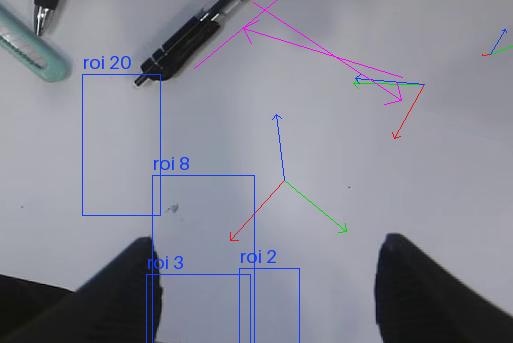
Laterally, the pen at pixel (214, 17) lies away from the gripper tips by 2.5 cm to the left.
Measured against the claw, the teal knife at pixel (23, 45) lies left.
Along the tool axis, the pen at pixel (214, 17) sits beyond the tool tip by 15.6 cm.
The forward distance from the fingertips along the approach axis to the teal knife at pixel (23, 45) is 15.7 cm.
